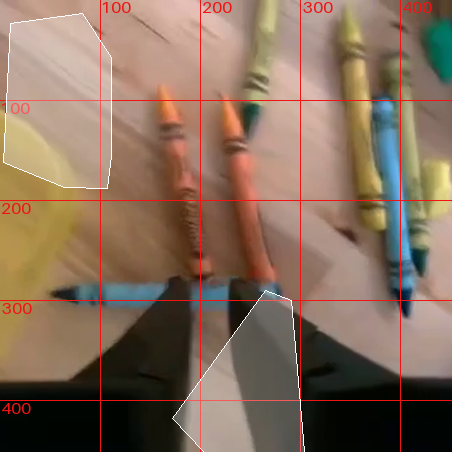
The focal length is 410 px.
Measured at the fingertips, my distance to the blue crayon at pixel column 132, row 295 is 6.5cm.
